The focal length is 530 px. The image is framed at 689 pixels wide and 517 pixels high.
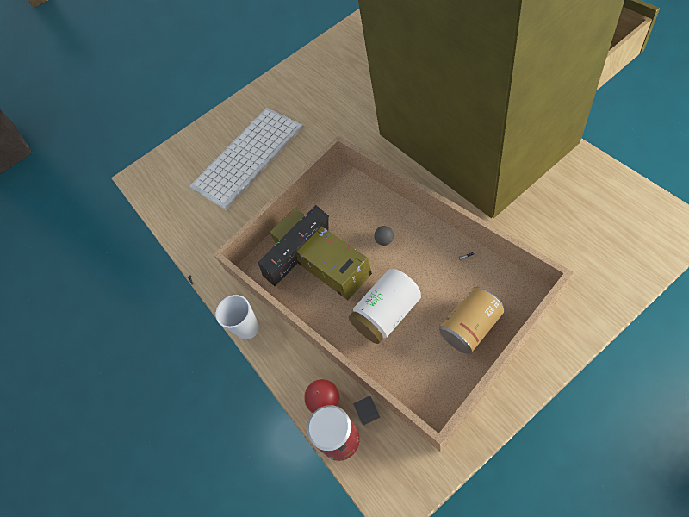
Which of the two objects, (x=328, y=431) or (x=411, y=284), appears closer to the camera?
(x=328, y=431)

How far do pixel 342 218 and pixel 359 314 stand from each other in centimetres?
29.2

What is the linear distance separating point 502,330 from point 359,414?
318 millimetres

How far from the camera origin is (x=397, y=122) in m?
1.207

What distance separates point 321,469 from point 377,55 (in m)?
1.295

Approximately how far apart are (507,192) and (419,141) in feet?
0.733

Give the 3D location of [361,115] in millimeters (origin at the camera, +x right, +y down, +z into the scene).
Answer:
(43, -366, 1366)

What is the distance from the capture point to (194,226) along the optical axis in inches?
50.46

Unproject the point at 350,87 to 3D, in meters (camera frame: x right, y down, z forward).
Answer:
(0.015, -0.457, 1.423)

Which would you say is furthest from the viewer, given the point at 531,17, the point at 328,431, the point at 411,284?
the point at 411,284

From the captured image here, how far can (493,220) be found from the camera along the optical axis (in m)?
1.150

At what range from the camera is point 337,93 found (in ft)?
4.661

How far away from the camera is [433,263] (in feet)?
3.675

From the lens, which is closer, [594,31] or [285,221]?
[594,31]

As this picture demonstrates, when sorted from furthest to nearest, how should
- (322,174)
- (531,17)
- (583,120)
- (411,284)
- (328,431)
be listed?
(322,174), (583,120), (411,284), (328,431), (531,17)

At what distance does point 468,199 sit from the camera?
1.180 metres

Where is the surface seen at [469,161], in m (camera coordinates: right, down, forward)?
(0.252, -0.195, 1.069)

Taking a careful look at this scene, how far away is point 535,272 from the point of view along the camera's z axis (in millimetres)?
1054

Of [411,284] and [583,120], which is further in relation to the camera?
[583,120]

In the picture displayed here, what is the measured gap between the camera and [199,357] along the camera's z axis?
2019 millimetres

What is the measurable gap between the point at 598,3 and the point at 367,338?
698 mm

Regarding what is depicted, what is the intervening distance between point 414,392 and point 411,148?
0.561 m

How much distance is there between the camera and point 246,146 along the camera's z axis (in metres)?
1.359
